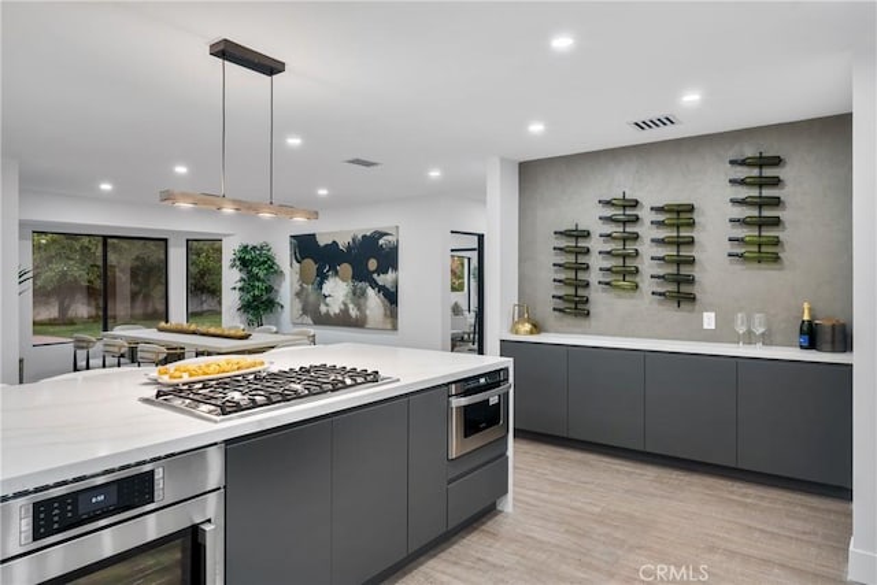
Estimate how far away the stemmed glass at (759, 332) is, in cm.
403.5
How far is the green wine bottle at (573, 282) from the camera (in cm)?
498.4
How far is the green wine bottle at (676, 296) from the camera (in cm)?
445.5
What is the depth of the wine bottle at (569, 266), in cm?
499.2
